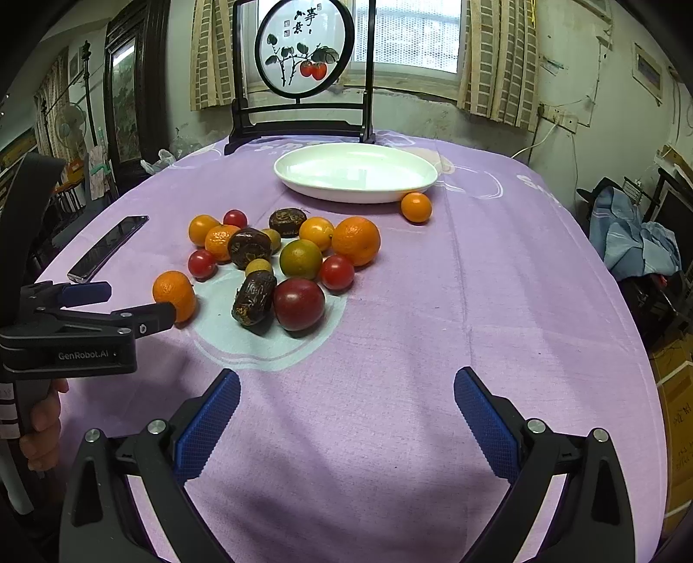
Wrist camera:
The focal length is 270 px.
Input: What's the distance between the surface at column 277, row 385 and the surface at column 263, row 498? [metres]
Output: 0.076 metres
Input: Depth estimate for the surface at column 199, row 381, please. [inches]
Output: 6.4 inches
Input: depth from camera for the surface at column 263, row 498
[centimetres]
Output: 11.3 centimetres
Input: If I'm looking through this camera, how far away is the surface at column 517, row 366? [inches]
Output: 6.8 inches
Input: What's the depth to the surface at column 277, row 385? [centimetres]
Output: 16.6 centimetres
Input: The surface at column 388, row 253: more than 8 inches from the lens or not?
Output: Yep
